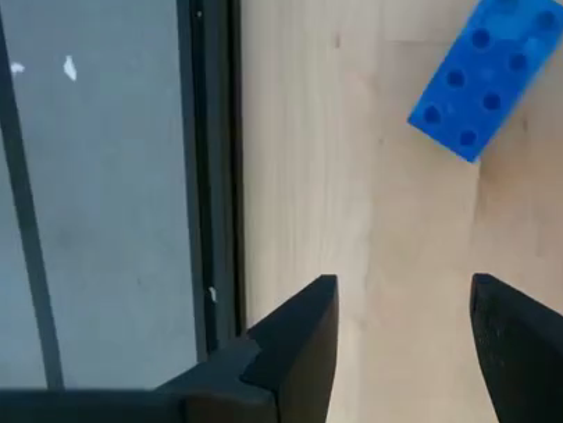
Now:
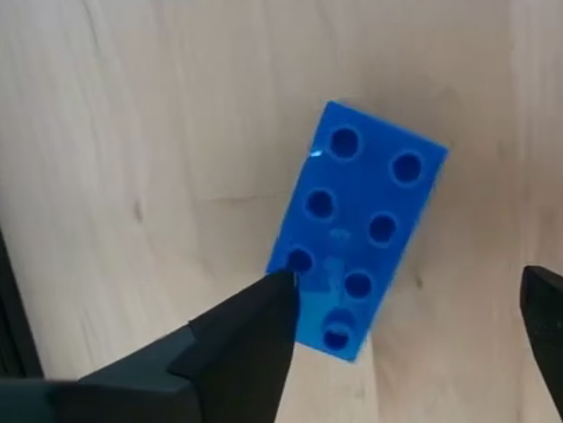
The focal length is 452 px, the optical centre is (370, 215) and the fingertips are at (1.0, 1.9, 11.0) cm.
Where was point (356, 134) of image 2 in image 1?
out of view
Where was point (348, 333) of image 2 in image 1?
[476, 135]
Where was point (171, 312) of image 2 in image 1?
[343, 128]
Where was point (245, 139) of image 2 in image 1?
out of view
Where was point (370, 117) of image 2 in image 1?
out of view
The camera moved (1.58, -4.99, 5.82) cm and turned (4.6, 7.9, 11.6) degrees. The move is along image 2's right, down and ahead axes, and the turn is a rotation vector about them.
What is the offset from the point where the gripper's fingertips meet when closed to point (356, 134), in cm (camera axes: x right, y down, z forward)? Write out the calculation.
Same point in image 1: out of view, so can't triangulate
Estimated depth ≈ 10.2 cm
Right of the camera = (x - centre x) × depth / focal length = (356 - 370) × 10.2 / 452 = -0.3 cm
Down from the camera = (y - centre y) × depth / focal length = (134 - 215) × 10.2 / 452 = -1.8 cm
Offset = (right, down, depth) - fingertips = (-0.3, -1.8, 10.2) - (1.0, 1.9, 11.0) = (-1.3, -3.7, -0.8) cm
Between the fingers? no
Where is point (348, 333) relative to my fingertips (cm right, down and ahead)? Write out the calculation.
Same point in image 1: (476, 135)
Lens distortion: small
Without the rotation = (476, 135) rotated by (-4.6, -7.9, -11.6) degrees = (397, 160)
Parallax in y = 160 - 333 = -173 px
Pixels from centre = 160 - 215 = -55 px
Depth = (focal length × move down - pixels from centre × move ahead) / parallax = (452 × (-4.99) - (-55) × 5.82) / (-173) = (-2255.48 - (-320.1)) / (-173) = -1935.38 / (-173) = 11.2 cm
Right of the camera = (x - centre x) × depth / focal length = (348 - 370) × 11.2 / 452 = -0.5 cm
Down from the camera = (y - centre y) × depth / focal length = (333 - 215) × 11.2 / 452 = 2.9 cm
Offset = (right, down, depth) - fingertips = (-0.5, 2.9, 11.2) - (1.0, 1.9, 11.0) = (-1.5, 1.0, 0.2) cm
Between the fingers? maybe
